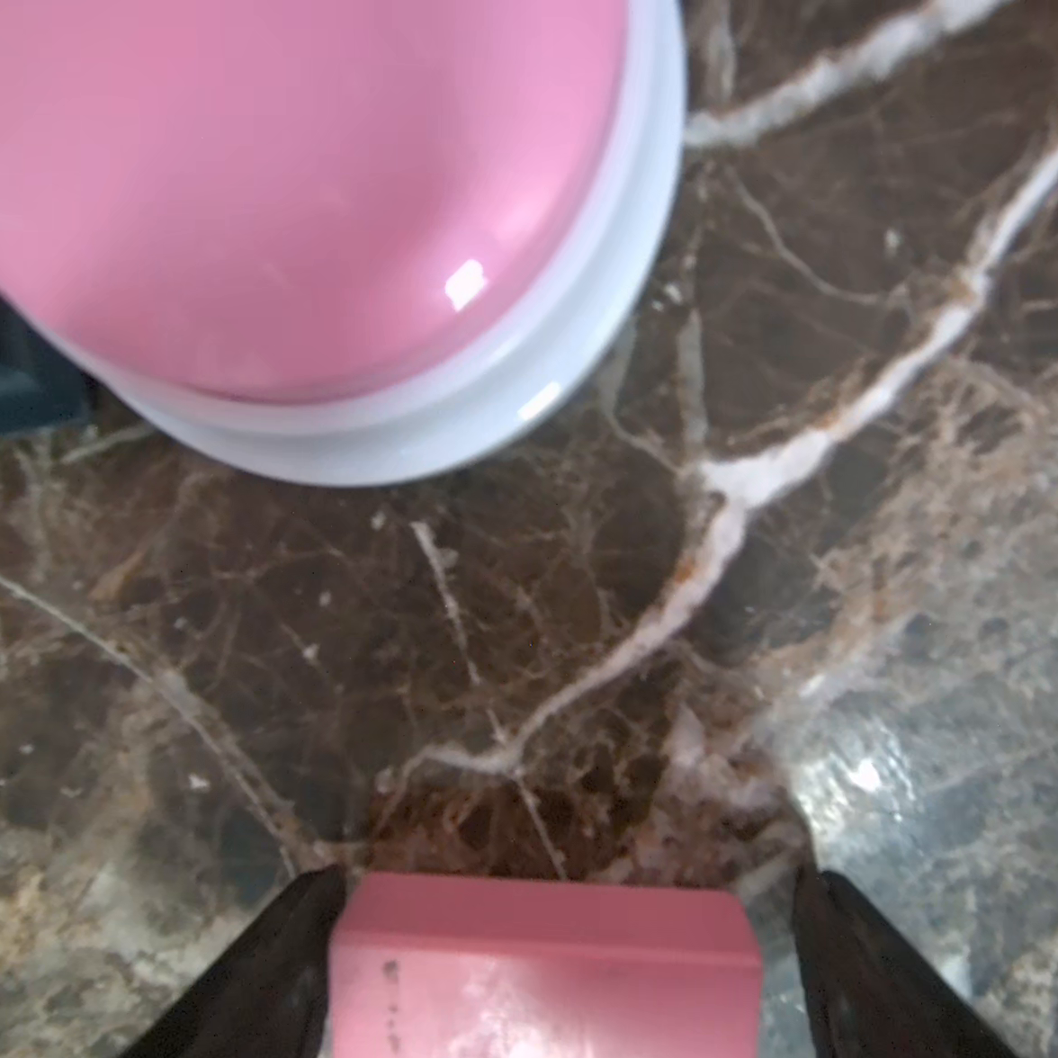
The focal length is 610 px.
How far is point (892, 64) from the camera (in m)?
0.083
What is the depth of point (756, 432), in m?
0.090
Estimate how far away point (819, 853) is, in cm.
9.7
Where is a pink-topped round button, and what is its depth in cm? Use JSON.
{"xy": [261, 192], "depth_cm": 5.4}
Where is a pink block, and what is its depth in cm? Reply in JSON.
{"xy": [507, 980], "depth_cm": 8.4}
